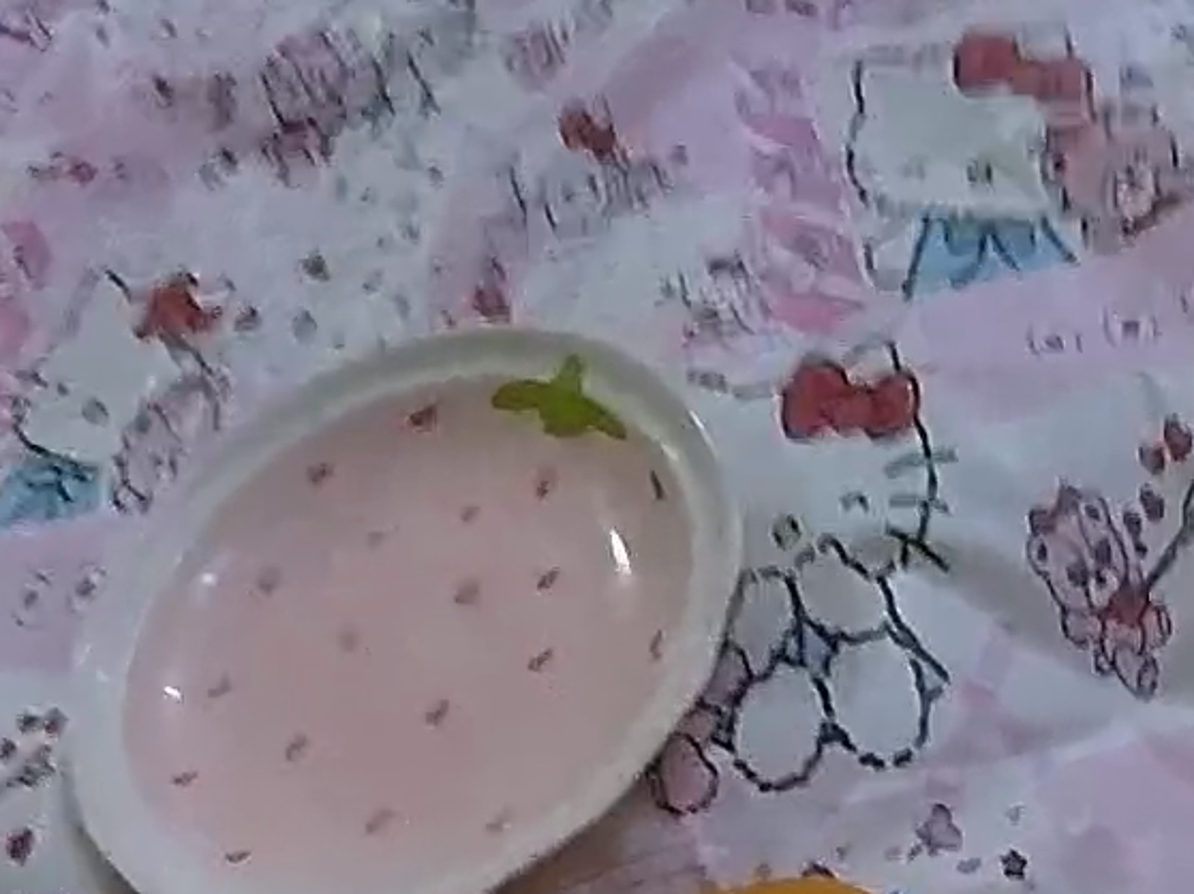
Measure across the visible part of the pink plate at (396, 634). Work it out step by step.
Actual span ≈ 19.5 cm
Opposite edges: (99, 851), (699, 426)
Span in pixels = sqrt((699 - 99)^2 + (851 - 426)^2) = 735 px
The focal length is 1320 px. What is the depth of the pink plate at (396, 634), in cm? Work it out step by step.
Depth = focal length * actual span / span in pixels = 1320 * 19.5 / 735 = 35.0 cm
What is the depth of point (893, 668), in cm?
30.3
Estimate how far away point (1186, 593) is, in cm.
29.3
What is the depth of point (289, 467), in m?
0.404
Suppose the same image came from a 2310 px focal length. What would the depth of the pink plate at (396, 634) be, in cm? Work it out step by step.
Depth = focal length * actual span / span in pixels = 2310 * 19.5 / 735 = 61.3 cm
